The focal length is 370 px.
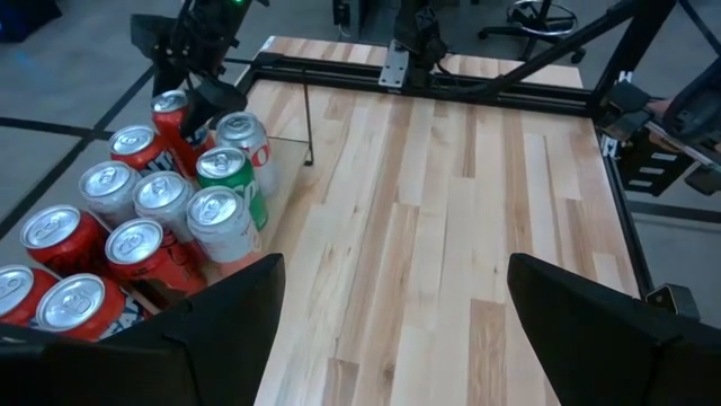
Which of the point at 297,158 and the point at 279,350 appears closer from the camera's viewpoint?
the point at 279,350

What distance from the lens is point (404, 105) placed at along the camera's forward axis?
76.0cm

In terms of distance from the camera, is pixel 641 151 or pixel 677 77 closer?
pixel 641 151

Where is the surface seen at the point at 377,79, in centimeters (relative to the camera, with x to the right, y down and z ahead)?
(3.1, -27.6, 80.0)

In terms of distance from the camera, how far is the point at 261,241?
1.662ft

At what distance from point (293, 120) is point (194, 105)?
0.884 feet

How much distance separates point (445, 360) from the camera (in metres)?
0.449

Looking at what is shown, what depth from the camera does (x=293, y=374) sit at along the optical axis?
1.432 feet

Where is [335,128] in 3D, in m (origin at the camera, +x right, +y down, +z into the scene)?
(-0.056, -0.151, 0.714)

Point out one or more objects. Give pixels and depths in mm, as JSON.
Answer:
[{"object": "red can", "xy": [169, 113], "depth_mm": 492}]

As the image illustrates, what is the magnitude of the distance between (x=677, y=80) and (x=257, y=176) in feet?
8.566

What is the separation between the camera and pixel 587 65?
83.41 inches

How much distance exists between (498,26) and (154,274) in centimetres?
247.3

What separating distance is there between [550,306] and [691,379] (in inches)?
1.29

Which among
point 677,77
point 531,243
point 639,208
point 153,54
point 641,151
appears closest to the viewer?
point 153,54

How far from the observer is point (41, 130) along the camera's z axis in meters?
1.909

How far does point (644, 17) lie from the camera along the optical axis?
0.590 m

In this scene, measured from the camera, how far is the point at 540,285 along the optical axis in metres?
0.090
